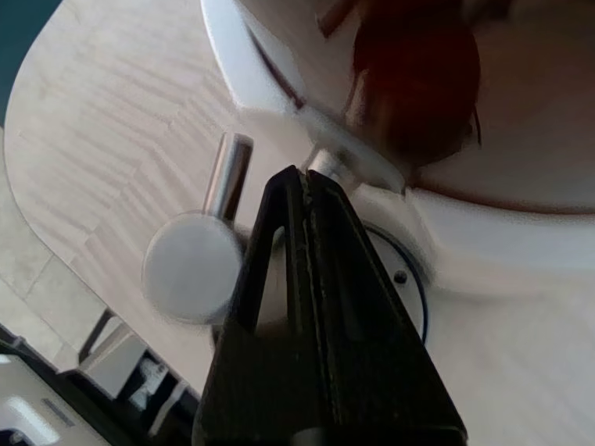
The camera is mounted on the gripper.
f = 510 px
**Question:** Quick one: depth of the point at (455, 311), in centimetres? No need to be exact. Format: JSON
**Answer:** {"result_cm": 36}

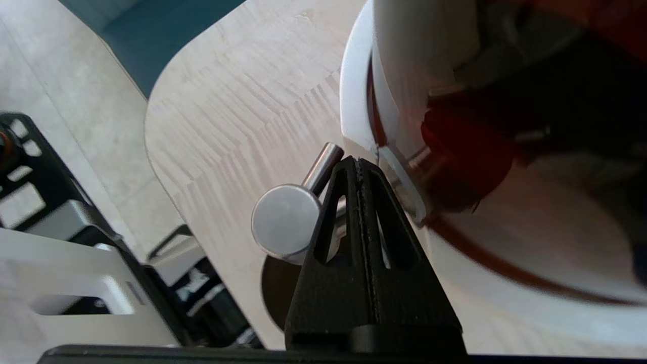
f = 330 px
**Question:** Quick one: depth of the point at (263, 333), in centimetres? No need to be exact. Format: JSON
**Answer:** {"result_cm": 36}

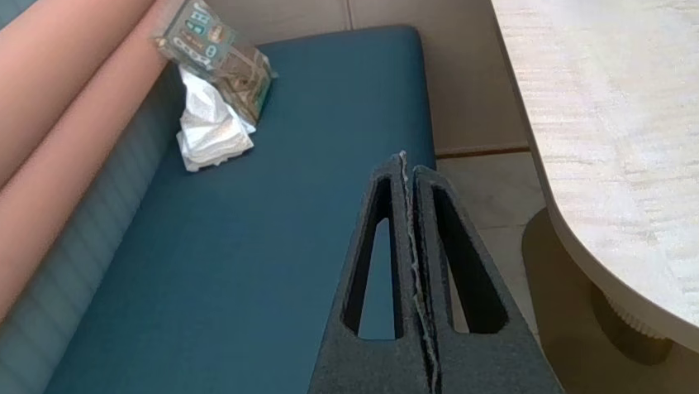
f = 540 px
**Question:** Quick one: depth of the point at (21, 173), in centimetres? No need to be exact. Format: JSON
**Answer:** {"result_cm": 67}

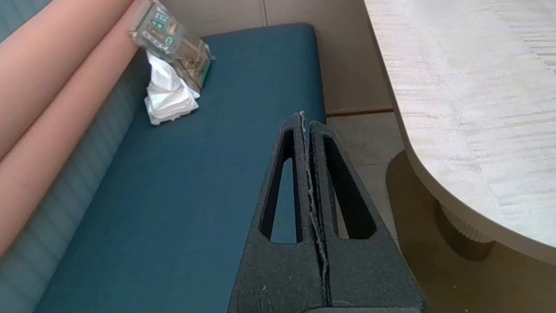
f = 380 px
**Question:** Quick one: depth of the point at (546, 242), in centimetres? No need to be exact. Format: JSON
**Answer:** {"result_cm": 29}

